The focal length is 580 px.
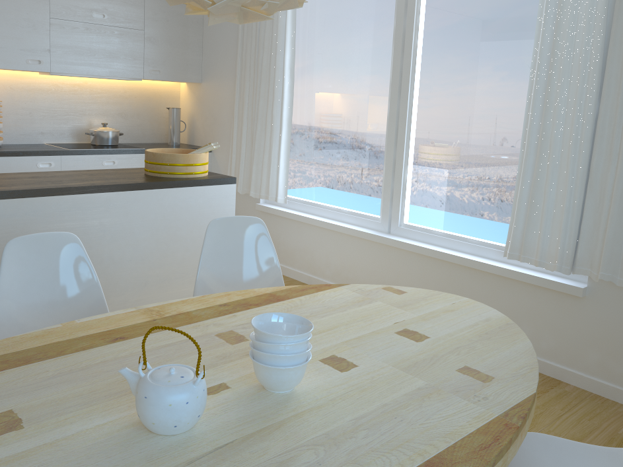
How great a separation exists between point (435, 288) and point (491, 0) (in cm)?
178

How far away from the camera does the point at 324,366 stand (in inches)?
61.7

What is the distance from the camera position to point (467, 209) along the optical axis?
365cm

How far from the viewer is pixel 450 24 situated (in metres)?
3.57

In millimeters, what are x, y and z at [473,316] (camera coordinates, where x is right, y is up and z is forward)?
(548, -278, 2015)

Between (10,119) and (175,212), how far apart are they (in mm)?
2422

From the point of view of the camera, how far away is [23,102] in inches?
188

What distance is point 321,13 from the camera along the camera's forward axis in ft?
14.3

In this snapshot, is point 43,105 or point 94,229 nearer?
point 94,229

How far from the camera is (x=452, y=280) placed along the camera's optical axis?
3684 millimetres

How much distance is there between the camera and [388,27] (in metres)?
3.92

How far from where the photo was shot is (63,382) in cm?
141

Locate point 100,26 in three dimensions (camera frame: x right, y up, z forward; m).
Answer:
(-1.75, 1.70, 4.69)

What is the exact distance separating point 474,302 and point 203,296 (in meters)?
0.97

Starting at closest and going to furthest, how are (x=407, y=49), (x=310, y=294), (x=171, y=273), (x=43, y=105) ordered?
1. (x=310, y=294)
2. (x=171, y=273)
3. (x=407, y=49)
4. (x=43, y=105)

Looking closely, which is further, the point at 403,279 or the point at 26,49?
the point at 26,49

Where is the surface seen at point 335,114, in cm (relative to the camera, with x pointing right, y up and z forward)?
(18, 90, 437)

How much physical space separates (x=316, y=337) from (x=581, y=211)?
6.08ft

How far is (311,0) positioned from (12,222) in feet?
9.28

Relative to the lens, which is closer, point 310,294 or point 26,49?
point 310,294

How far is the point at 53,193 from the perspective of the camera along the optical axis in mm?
2762

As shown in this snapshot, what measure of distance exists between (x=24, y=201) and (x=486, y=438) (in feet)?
7.47

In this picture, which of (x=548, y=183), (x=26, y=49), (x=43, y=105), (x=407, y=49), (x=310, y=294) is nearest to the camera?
(x=310, y=294)
